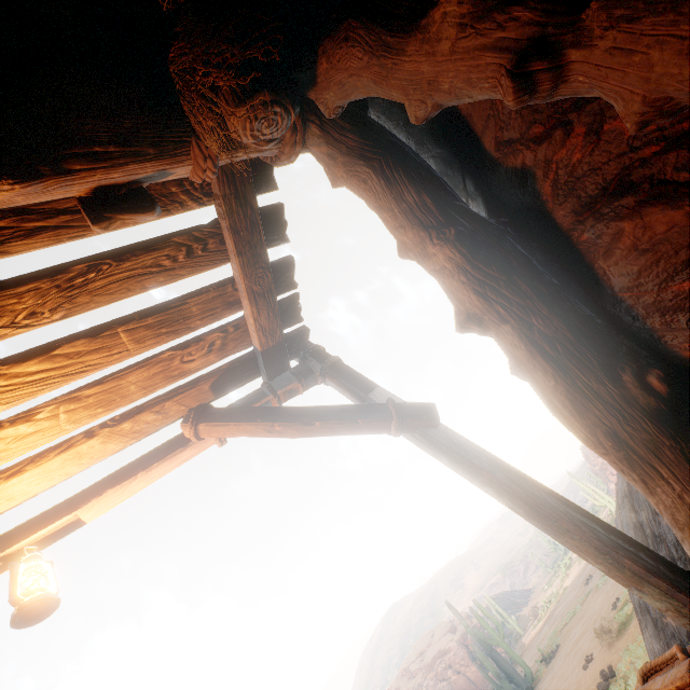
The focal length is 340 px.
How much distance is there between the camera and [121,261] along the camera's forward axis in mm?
2305

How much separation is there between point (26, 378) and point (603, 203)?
335 centimetres

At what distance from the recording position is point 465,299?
173 centimetres

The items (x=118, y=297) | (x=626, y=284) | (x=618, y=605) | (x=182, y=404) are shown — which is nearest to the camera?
(x=626, y=284)

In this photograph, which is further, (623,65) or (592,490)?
(592,490)

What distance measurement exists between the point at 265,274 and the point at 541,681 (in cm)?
1796

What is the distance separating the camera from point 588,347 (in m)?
1.49

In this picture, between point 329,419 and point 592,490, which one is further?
point 592,490

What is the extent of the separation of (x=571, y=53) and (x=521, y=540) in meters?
89.2

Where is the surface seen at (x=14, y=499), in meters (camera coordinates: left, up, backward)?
(2.47, -1.16, -2.58)

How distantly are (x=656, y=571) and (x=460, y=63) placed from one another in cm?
279

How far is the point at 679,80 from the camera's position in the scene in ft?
2.73

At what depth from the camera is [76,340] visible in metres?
2.37

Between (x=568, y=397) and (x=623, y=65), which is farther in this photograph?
(x=568, y=397)

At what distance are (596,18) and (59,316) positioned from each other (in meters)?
2.90

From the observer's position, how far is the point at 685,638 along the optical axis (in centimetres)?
376

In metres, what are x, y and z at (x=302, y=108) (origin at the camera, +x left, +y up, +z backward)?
(0.26, 1.42, -2.07)

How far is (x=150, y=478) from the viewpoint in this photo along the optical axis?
2887 mm

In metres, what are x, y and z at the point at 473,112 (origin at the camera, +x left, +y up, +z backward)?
(-0.65, 1.17, -1.73)

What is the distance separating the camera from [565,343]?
4.99ft

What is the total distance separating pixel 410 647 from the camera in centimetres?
6562

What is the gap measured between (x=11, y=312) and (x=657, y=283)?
10.8ft

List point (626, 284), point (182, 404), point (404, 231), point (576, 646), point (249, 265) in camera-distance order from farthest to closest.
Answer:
point (576, 646)
point (182, 404)
point (249, 265)
point (404, 231)
point (626, 284)
